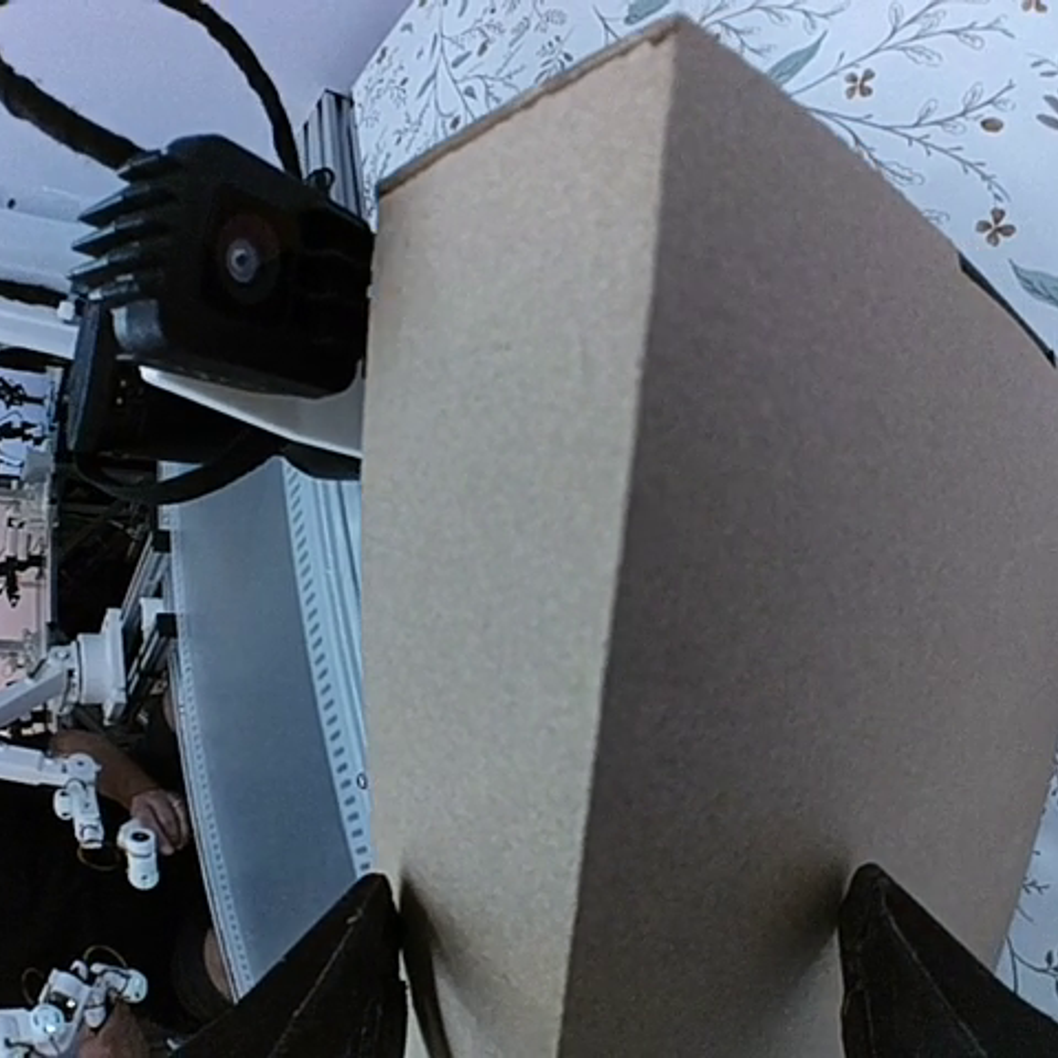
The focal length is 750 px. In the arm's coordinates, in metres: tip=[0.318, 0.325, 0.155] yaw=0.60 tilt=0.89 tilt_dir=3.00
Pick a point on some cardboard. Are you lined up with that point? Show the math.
Cardboard: at (728, 486)
Spot straight below the gripper: (620, 912)
Offset right in the image: about 0.029 m
Offset up in the image: about 0.053 m
Image right, in the arm's axes = (cos(yaw), sin(yaw)) = (cos(0.60), sin(0.60)) = (0.825, 0.565)
Image up, in the arm's axes = (-sin(yaw), cos(yaw)) = (-0.565, 0.825)
Move = offset right * image right + offset up * image up = 0.029 * (0.825, 0.565) + 0.053 * (-0.565, 0.825) = (-0.006, 0.060) m
Goal = tip + move = (0.318, 0.325) + (-0.006, 0.060) = (0.312, 0.385) m
Distance to move = sqrt((-0.006)^2 + 0.060^2) = 0.060 m
Lined up (within 0.02 m)? 0.060 >= 0.02, so no
